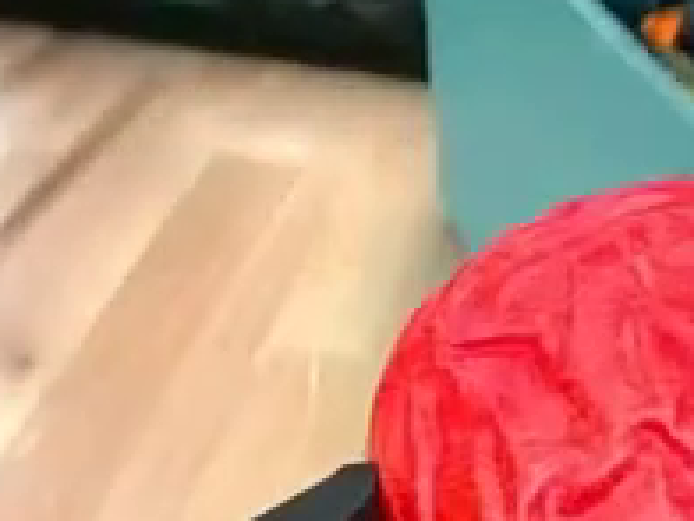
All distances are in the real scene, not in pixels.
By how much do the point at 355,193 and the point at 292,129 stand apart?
0.049 meters

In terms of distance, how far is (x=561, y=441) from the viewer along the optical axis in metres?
0.084

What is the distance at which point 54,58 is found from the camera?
0.467 metres

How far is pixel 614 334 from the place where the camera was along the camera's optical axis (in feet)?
0.283

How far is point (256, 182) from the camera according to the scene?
0.390 meters

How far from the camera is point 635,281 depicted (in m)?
0.089

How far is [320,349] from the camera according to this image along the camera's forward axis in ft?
1.028

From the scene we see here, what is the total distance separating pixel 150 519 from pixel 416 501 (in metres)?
0.179

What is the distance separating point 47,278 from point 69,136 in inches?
3.42

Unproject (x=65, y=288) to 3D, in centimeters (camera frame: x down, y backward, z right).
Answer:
(0.8, -33.5, -7.1)

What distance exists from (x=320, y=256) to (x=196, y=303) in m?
0.040

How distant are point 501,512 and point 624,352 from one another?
0.049 feet

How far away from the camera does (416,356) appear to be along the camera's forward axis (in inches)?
3.97

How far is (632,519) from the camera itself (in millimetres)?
77

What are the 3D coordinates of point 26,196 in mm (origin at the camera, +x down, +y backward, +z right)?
(-18, -378, -91)

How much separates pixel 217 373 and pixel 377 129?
149mm

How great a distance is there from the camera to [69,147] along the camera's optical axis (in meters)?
0.406

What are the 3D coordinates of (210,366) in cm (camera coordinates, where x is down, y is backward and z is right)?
(2.7, -30.6, -3.2)
